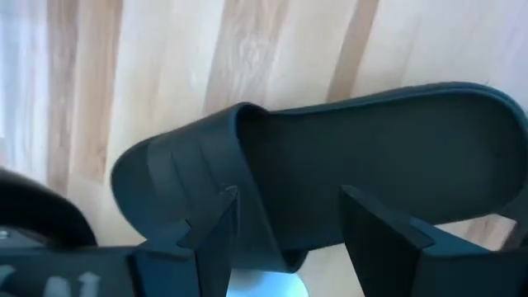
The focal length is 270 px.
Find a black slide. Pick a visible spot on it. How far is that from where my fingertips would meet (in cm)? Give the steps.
Where the fingertips would meet: pixel (290, 197), depth ≈ 11.0 cm
Black slide: pixel (422, 143), depth ≈ 15.5 cm
Forward = object depth - fingertip depth = 15.5 - 11.0 = 4.5 cm
Right of the fingertips ≈ 8.2 cm
Down from the fingertips ≈ -2.3 cm
Total distance = sqrt(forward^2 + right^2 + down^2) = sqrt(4.5^2 + 8.2^2 + (-2.3)^2) = 9.6 cm
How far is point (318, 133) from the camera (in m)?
0.17
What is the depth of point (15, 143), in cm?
28.6
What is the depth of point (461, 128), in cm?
14.9
